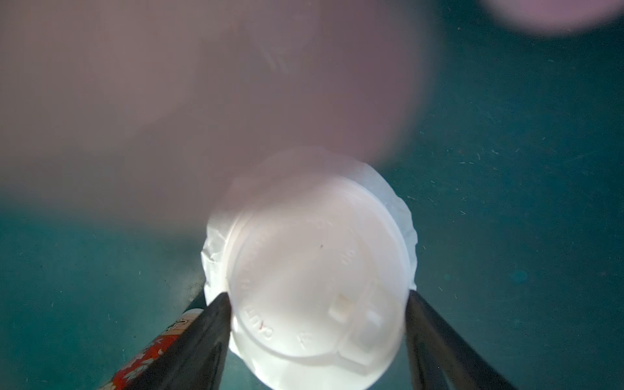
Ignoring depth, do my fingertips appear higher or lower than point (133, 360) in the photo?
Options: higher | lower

higher

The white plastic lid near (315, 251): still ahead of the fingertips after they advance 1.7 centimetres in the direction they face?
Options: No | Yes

No

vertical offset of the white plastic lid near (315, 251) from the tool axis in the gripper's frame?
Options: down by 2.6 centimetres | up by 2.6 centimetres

up by 2.6 centimetres

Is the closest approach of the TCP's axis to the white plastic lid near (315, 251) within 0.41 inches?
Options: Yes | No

No

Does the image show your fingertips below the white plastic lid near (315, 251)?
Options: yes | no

yes

